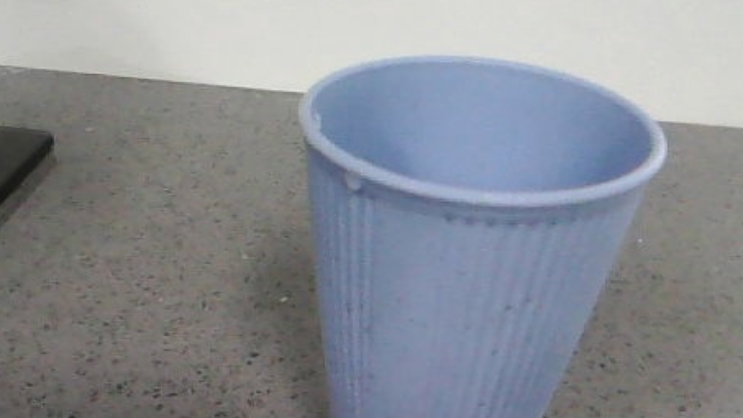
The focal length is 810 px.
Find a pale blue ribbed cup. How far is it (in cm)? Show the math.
Position in the image: (428, 358)
Opposite edges: (311, 209), (580, 335)
Apparent span = √((580 - 311)² + (335 - 209)²) = 297 px
True span ≈ 6.7 cm
Depth = focal length × true span / apparent span = 810 × 6.7 / 297 = 18.3 cm
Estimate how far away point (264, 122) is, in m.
0.44
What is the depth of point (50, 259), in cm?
32.2
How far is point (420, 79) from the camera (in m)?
0.20
